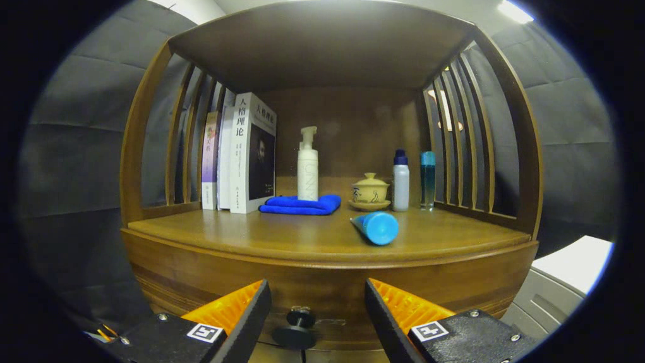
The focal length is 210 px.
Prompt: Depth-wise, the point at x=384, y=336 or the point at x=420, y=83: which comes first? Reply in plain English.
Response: Comparing the point at x=384, y=336 and the point at x=420, y=83, the smaller distance from the camera belongs to the point at x=384, y=336.

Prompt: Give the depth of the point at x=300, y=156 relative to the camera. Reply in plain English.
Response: Measured from the camera, the point at x=300, y=156 is 427 mm away.

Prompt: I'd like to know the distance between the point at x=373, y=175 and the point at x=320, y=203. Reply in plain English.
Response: The point at x=320, y=203 lies at a distance from the point at x=373, y=175 of about 138 mm.

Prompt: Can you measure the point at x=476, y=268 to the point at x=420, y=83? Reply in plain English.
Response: Going straight from the point at x=476, y=268 to the point at x=420, y=83 covers 515 mm.

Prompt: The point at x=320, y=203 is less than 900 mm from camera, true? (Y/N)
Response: Y

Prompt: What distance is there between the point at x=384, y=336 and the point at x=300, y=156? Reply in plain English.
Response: Taking depth into account, the point at x=384, y=336 and the point at x=300, y=156 are 391 mm apart.

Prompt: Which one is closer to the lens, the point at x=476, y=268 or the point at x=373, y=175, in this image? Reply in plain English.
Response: Comparing how far the point at x=476, y=268 and the point at x=373, y=175 are from the camera, the nearer is the point at x=476, y=268.

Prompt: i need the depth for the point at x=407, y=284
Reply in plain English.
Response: The estimated depth of the point at x=407, y=284 from the camera is 141 mm.

